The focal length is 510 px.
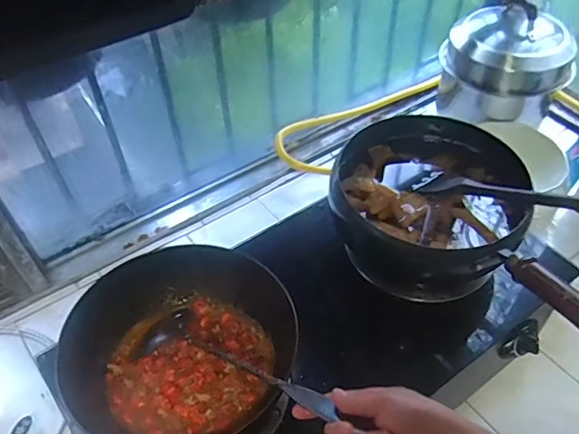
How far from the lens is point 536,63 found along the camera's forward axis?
3.236 ft

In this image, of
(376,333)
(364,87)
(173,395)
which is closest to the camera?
(173,395)

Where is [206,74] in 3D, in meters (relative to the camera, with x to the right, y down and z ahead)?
(-0.135, -0.229, 0.907)

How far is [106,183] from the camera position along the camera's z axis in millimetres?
873

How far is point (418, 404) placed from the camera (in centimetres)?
39.7

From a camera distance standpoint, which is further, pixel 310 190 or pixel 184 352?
pixel 310 190

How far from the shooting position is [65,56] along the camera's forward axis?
2.284 feet

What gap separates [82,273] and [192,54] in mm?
391

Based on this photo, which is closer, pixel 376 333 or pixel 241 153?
pixel 376 333

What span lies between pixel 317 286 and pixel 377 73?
59.5 centimetres

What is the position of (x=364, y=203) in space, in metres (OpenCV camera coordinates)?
(0.107, -0.015, 0.725)

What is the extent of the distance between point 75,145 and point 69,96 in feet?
0.23

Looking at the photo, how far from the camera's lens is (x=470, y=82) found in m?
0.94

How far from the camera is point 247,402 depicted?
55.5 cm

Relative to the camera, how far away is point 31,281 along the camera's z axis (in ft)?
2.56

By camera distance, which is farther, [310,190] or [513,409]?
[310,190]

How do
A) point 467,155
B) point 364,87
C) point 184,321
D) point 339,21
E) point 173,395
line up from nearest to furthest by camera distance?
point 173,395 → point 184,321 → point 467,155 → point 339,21 → point 364,87

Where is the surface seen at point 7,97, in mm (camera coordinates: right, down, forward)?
(-375, -152, 737)

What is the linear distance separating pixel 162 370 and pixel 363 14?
77.9cm

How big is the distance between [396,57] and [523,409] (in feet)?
2.54

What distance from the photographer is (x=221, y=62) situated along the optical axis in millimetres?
912

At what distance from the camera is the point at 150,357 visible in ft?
1.93

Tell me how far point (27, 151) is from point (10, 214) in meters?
0.09
